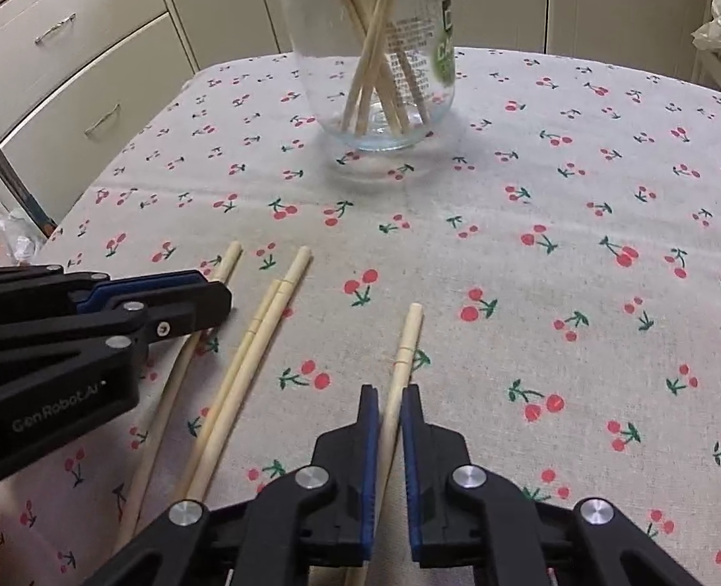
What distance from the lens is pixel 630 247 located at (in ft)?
0.492

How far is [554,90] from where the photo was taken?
0.232 m

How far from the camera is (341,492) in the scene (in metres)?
0.076

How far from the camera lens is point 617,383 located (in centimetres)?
12.0

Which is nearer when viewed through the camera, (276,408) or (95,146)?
(276,408)

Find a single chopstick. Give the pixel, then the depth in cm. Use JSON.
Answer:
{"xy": [409, 334], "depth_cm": 14.8}

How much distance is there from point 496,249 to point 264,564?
0.146 meters

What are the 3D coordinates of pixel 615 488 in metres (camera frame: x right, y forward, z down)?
(0.080, 0.099, 0.062)

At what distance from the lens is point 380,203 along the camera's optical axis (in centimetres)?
19.3

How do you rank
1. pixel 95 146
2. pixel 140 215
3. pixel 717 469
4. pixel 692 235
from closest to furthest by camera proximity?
pixel 717 469 → pixel 692 235 → pixel 140 215 → pixel 95 146

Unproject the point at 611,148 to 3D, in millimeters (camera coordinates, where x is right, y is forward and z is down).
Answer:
(142, 190, -84)

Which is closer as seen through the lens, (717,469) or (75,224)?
(717,469)

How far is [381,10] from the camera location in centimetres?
15.0

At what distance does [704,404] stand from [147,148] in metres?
0.378

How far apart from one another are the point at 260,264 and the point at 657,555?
17.9 cm

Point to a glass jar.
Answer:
(369,57)

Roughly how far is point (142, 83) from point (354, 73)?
1242mm

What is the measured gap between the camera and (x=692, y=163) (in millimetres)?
173

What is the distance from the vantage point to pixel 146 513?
12.0 cm
